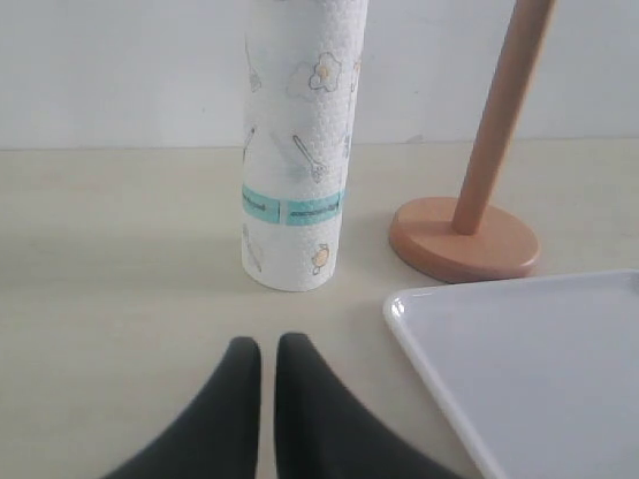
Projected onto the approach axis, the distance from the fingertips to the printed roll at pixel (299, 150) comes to 0.283 metres.
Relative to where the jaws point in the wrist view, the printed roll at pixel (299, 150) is 0.001 metres up.
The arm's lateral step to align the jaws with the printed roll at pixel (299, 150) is 0.020 metres right.
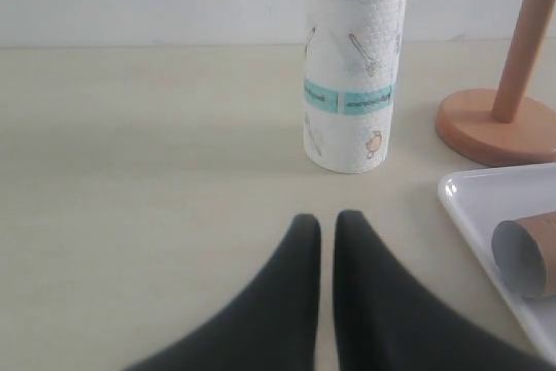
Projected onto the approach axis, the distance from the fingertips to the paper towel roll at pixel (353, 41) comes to 0.282 metres.
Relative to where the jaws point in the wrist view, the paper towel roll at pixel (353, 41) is 0.005 metres up.
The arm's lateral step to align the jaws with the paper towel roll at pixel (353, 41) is 0.018 metres right.
